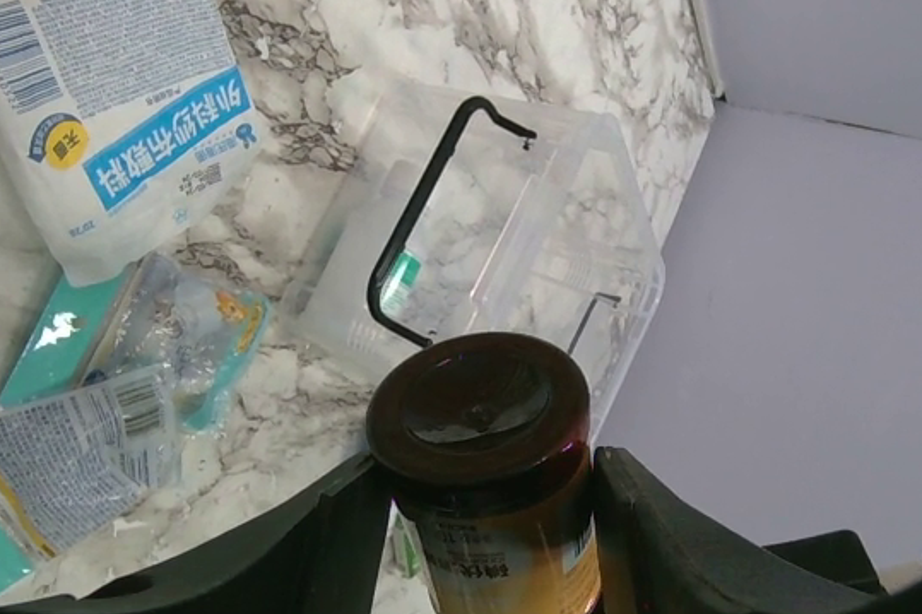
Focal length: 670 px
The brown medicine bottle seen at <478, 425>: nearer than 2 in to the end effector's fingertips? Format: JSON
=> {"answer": true}
